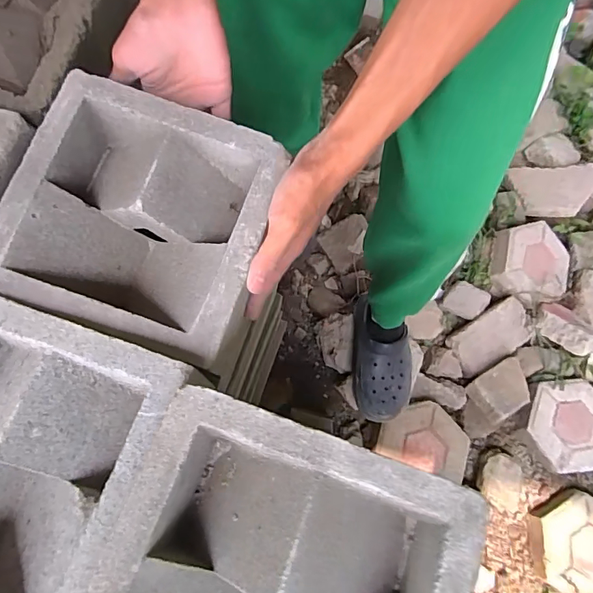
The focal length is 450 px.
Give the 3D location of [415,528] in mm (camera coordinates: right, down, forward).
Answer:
(80, 157, 302)

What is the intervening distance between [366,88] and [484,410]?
2.735 feet

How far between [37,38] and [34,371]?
0.345 m

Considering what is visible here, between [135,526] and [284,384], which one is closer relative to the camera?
[135,526]

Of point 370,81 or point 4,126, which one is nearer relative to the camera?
point 370,81

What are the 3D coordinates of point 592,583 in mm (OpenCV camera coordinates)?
(585, 569, 889)

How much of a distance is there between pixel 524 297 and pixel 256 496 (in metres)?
0.973

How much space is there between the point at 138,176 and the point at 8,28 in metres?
0.224

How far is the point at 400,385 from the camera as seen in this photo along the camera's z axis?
88.0 cm

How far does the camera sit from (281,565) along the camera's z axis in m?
0.248

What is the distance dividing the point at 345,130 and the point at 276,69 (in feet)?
0.943

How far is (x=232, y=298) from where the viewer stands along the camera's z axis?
0.341 m

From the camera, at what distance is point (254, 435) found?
270mm

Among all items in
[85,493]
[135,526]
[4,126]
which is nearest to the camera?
[135,526]

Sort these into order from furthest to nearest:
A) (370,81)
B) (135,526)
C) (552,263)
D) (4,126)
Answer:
(552,263), (4,126), (370,81), (135,526)

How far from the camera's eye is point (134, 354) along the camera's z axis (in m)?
0.307

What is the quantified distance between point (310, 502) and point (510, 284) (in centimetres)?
98.0

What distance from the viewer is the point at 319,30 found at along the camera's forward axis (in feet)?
1.792

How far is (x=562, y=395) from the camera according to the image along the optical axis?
39.67 inches

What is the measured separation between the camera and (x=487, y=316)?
3.382ft

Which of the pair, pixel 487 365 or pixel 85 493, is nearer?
pixel 85 493

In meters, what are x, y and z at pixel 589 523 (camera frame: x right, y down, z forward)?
(0.594, 0.462, 0.914)

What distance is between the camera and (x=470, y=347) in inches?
40.16
